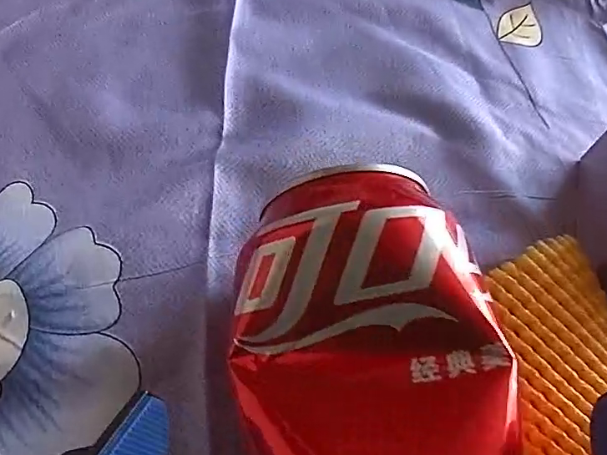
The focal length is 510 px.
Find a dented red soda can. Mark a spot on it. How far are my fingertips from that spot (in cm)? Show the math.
Where the fingertips would meet: pixel (376, 388), depth ~ 13.1 cm
Dented red soda can: pixel (371, 357), depth ~ 12.2 cm
Ahead = object depth - fingertip depth = 12.2 - 13.1 = -0.9 cm
Right of the fingertips ~ -0.1 cm
Down from the fingertips ~ -1.0 cm
Total distance = sqrt(ahead**2 + right**2 + down**2) = sqrt((-0.9)**2 + (-0.1)**2 + (-1.0)**2) = 1.3 cm
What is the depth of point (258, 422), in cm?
11.8
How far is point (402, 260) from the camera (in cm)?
12.3
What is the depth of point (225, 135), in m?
0.192
